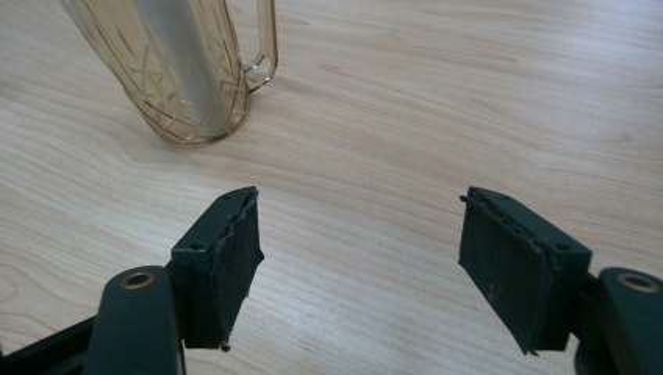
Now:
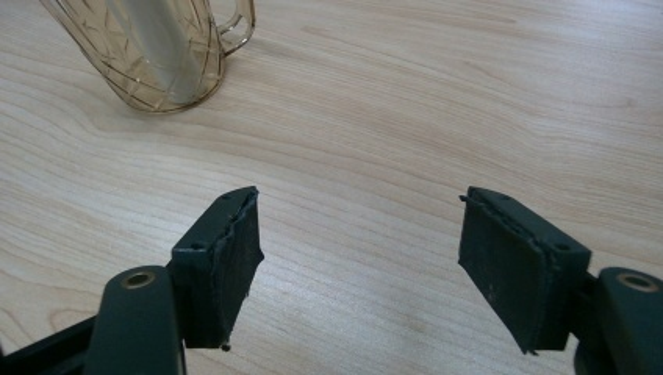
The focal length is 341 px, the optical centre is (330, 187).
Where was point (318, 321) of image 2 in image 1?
[340, 342]
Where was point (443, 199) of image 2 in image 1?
[453, 227]
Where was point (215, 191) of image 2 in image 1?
hidden
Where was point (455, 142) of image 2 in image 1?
[464, 174]
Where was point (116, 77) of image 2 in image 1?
[152, 112]
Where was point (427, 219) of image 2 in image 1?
[440, 247]
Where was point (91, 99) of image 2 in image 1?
[126, 131]
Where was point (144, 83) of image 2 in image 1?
[179, 120]
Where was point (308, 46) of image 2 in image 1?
[326, 82]
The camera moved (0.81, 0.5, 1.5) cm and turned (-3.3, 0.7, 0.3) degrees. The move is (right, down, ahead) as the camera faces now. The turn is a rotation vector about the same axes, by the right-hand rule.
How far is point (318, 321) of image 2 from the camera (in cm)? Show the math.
In image 1: (340, 342)
Lens distortion: small
With the camera's turn undone = (340, 342) rotated by (3.3, -0.7, -0.3) degrees = (336, 319)
Parallax in x = 336 - 318 = 18 px
Pixels from centre = 336 - 330 = 6 px
Depth = (focal length * move right - pixels from centre * move ahead) / parallax = (341 * 0.81 - 6 * 1.5) / 18 = (276.21 - 9) / 18 = 267.21 / 18 = 14.8 cm
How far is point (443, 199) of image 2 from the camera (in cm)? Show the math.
In image 1: (453, 227)
Lens distortion: small
With the camera's turn undone = (453, 227) rotated by (3.3, -0.7, -0.3) degrees = (448, 206)
Parallax in y = 206 - 199 = 7 px, too small to triangulate
Depth by eye ≈ 16.8 cm
